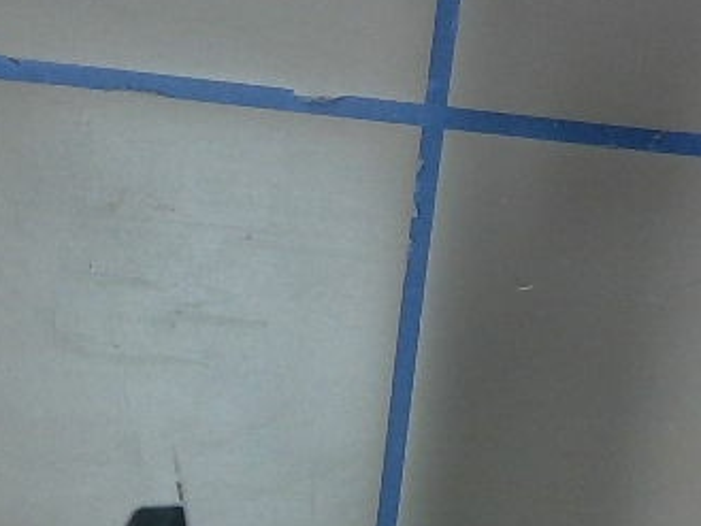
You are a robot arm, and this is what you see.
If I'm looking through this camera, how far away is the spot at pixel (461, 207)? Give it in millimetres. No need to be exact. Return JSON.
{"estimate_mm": 452}
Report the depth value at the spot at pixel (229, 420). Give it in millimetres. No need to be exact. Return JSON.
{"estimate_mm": 481}
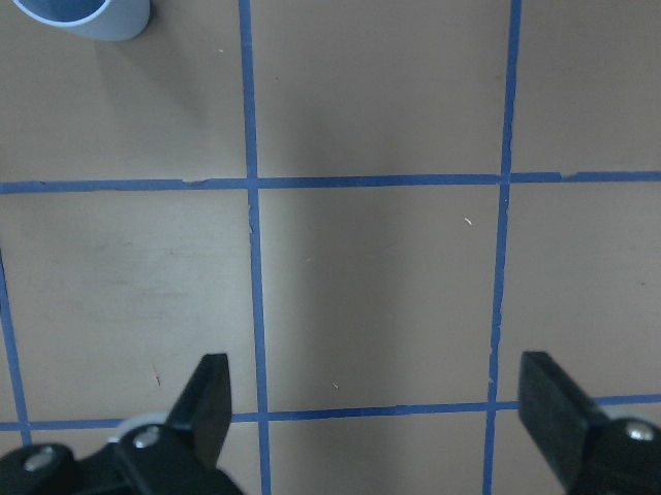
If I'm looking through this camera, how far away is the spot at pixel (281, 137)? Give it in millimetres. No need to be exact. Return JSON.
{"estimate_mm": 440}
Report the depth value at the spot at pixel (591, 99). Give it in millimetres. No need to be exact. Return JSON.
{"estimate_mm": 449}
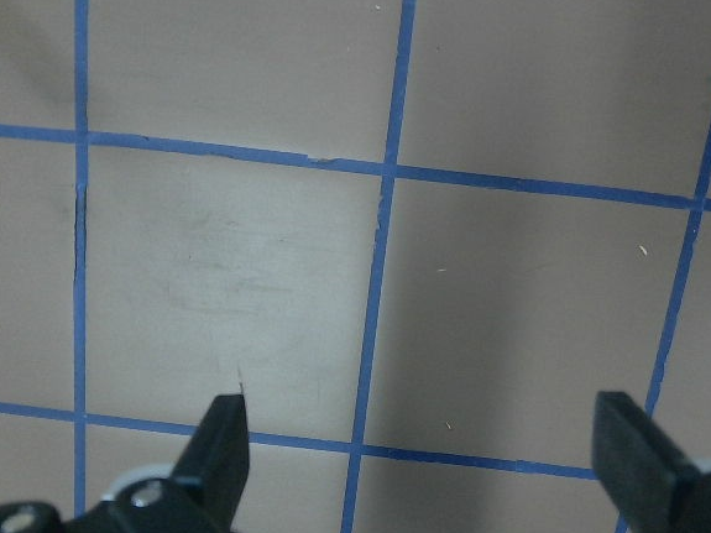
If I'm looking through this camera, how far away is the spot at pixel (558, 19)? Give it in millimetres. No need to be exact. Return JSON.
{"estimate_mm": 415}
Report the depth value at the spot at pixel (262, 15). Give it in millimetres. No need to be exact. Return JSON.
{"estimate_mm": 428}
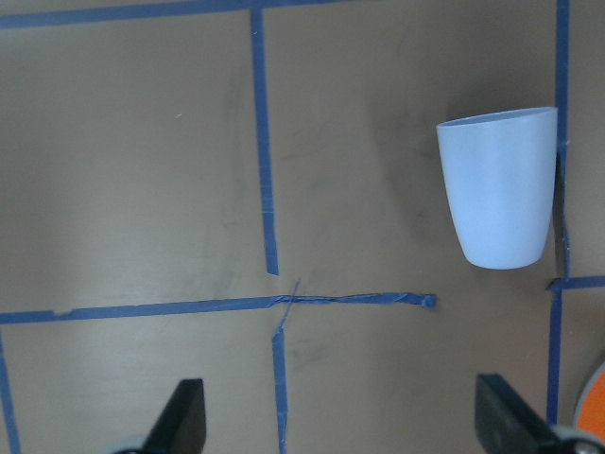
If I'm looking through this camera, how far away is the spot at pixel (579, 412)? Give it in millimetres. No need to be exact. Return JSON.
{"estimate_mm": 376}
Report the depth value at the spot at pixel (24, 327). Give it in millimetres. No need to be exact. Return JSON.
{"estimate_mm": 373}
